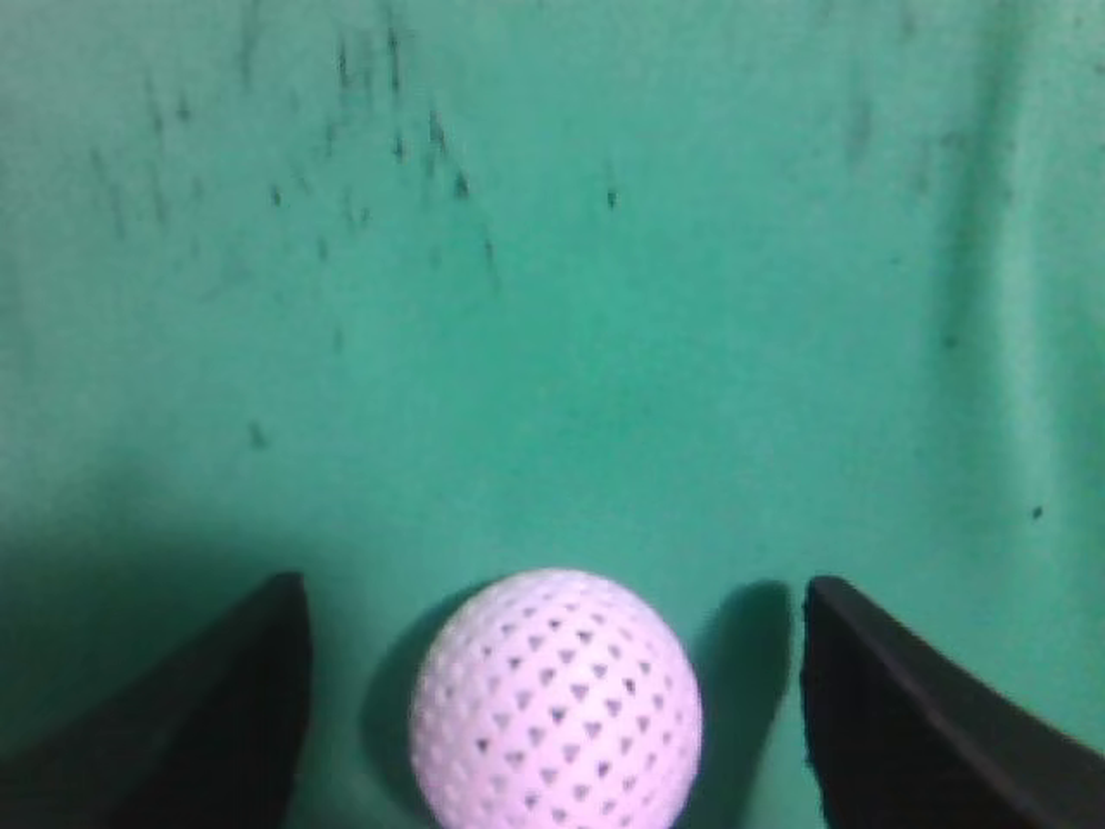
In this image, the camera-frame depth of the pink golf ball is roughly 11 cm.
